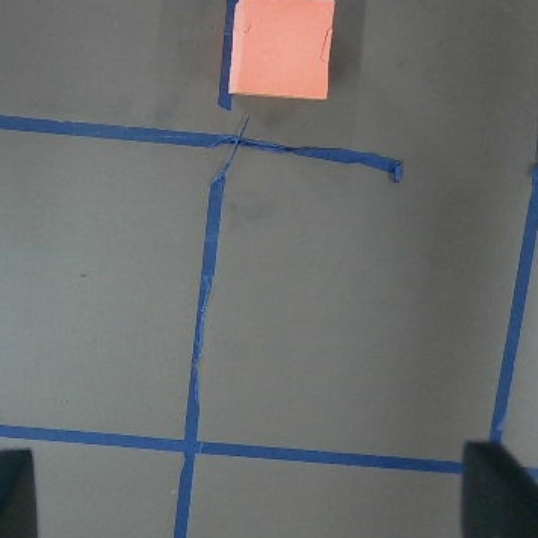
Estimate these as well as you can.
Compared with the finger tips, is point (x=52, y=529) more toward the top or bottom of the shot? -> Point (x=52, y=529) is nearer the bottom of the shot than the finger tips.
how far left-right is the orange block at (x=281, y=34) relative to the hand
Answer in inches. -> Should be 1.6 inches to the right.
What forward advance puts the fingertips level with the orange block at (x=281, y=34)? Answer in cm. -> 29.6 centimetres more.
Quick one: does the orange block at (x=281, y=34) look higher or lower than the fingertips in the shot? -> In the shot, the orange block at (x=281, y=34) appears higher than the fingertips.
